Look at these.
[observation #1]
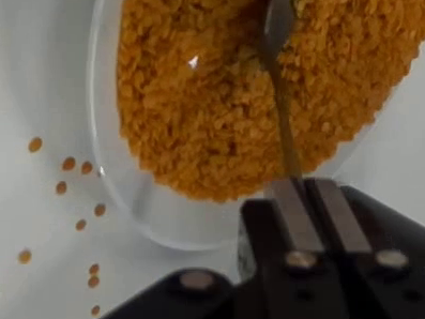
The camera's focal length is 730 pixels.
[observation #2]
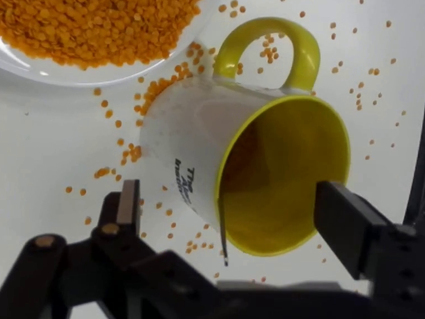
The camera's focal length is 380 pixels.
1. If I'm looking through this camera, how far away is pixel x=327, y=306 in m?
about 0.088m
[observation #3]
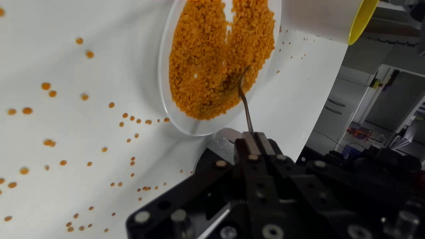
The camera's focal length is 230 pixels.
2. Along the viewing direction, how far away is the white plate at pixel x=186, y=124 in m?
about 0.235m
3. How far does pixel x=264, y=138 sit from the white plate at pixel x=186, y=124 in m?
about 0.103m
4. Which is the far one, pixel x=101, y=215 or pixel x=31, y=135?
pixel x=101, y=215
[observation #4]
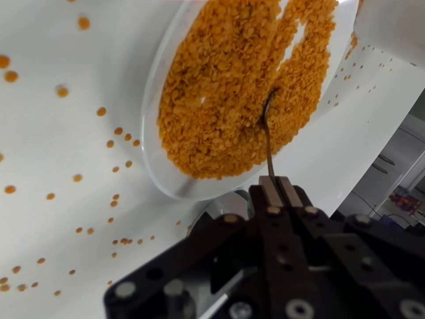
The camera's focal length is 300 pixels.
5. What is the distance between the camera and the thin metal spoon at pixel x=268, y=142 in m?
about 0.216m
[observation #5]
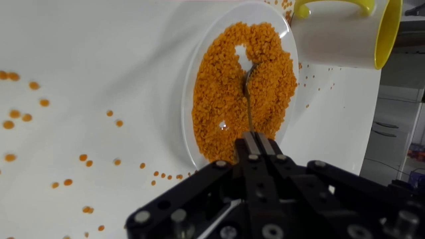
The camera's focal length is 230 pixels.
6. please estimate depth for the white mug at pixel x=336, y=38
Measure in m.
about 0.249m
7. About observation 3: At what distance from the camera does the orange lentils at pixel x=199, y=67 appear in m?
about 0.218m
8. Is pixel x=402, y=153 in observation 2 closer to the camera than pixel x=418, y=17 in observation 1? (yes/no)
no
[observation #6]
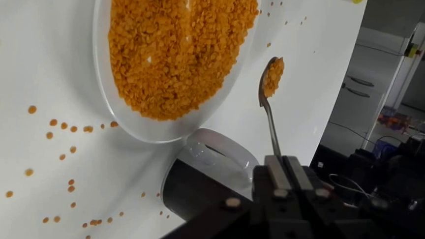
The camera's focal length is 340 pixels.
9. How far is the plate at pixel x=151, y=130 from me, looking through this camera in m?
about 0.262m
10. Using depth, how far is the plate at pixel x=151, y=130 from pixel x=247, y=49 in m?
about 0.133m
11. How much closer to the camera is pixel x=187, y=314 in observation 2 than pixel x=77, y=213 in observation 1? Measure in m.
0.159m
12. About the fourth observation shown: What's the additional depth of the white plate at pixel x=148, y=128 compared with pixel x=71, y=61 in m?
about 0.036m
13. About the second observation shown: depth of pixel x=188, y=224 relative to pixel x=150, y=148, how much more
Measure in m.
about 0.047m
